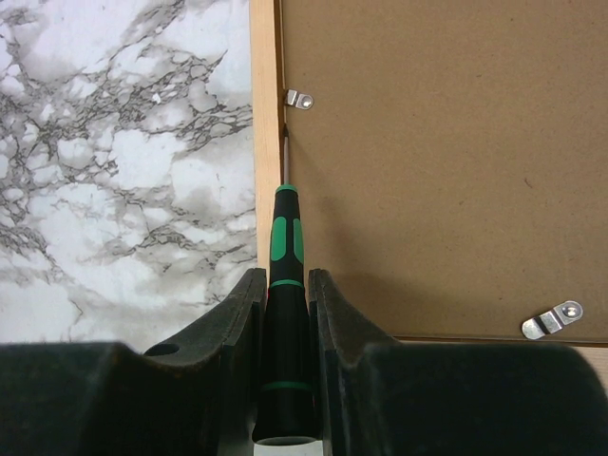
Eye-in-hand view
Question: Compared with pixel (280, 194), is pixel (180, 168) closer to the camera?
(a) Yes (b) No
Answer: (b)

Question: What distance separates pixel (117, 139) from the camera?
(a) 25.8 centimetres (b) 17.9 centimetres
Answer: (a)

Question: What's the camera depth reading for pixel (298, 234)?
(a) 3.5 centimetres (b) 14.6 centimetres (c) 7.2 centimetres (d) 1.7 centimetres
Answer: (b)

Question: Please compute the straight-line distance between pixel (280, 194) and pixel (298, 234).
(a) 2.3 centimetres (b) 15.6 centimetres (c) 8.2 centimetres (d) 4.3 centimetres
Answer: (a)

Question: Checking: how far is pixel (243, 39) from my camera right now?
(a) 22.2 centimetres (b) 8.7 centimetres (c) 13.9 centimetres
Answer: (a)

